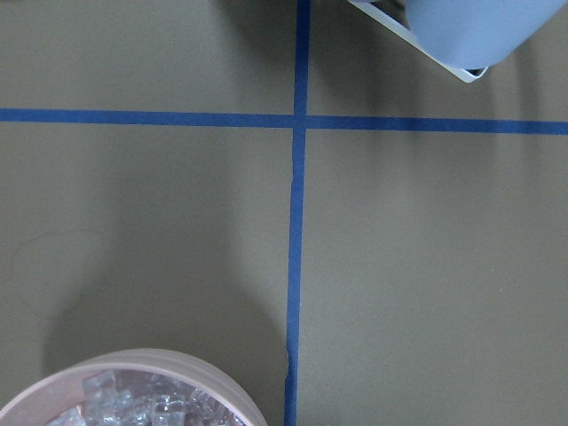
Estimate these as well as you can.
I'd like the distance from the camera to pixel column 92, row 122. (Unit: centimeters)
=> I'd say 32.1 cm.
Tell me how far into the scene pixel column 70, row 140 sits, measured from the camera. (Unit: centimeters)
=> It's about 32.3 cm away.
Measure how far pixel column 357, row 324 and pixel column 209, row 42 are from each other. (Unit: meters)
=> roughly 0.250 m
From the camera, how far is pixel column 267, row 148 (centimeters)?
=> I'd say 32.1 cm.
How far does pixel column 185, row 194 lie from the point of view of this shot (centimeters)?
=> Its depth is about 32.5 cm.
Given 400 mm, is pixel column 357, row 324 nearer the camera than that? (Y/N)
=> Y
